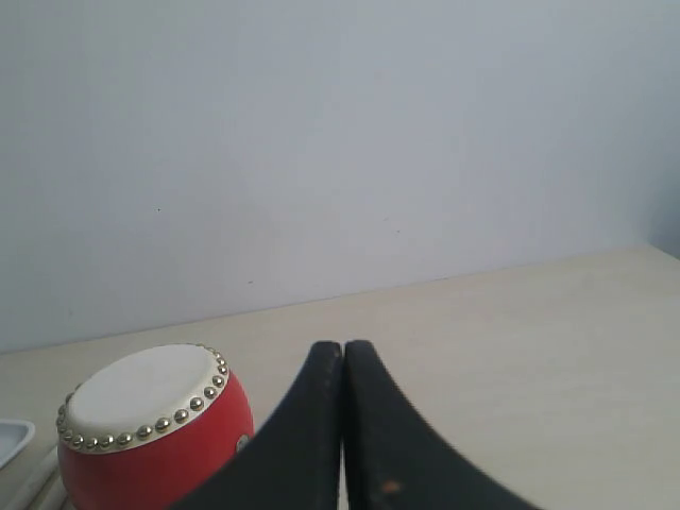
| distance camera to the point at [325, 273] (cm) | 69 |
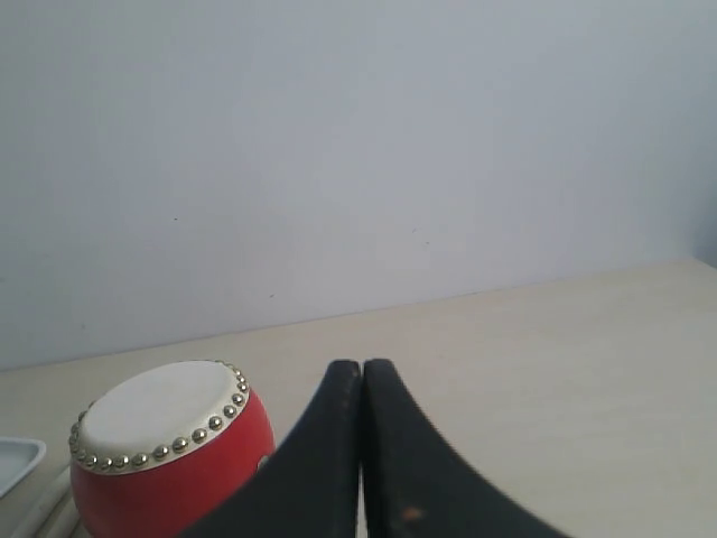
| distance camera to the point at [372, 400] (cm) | 10 |
